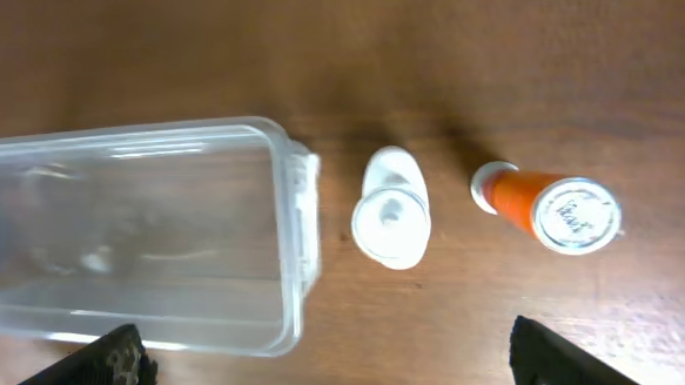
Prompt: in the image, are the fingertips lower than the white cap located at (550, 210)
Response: yes

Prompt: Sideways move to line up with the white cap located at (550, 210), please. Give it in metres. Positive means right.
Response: 0.084

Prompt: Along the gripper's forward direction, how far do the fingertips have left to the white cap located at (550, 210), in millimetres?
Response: 49

